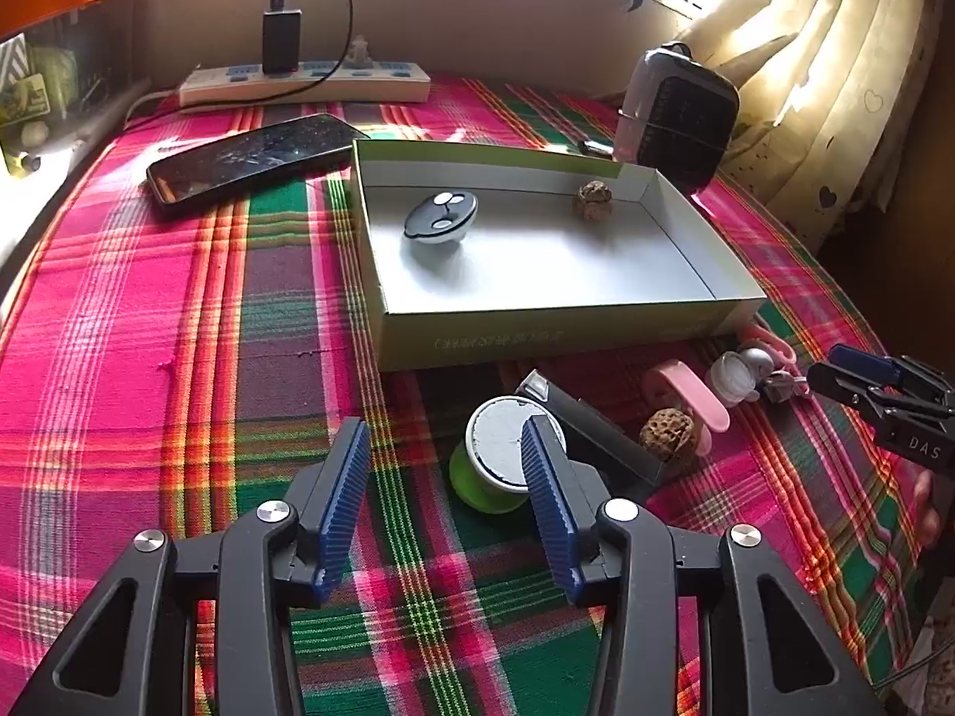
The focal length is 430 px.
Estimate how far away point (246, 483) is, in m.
0.14
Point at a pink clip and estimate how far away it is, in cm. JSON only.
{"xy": [690, 402], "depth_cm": 17.0}
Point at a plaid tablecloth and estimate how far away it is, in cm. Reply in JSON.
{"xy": [164, 332], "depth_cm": 17.1}
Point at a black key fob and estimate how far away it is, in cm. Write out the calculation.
Position in the image: (441, 217)
Edge pixels: (404, 224), (476, 211)
Apparent span = sqrt((476 - 404)^2 + (224 - 211)^2) = 73 px
Physical span: about 4.1 cm
Depth = focal length * physical span / apparent span = 430 * 4.1 / 73 = 24.2 cm
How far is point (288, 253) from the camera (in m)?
0.22
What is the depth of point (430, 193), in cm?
27.9
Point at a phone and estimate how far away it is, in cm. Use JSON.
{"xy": [248, 164], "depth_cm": 25.7}
